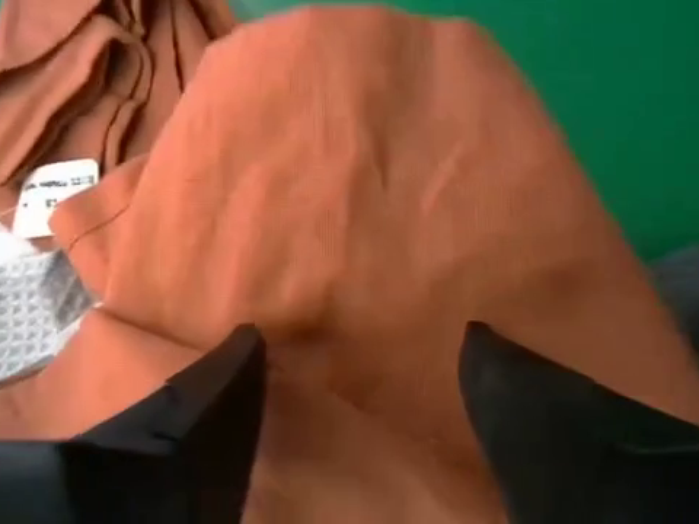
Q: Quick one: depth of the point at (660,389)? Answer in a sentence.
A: The camera depth at the point at (660,389) is 10.4cm.
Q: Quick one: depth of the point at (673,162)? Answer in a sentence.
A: The camera depth at the point at (673,162) is 17.6cm.
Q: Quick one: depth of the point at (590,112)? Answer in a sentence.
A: The camera depth at the point at (590,112) is 18.7cm.
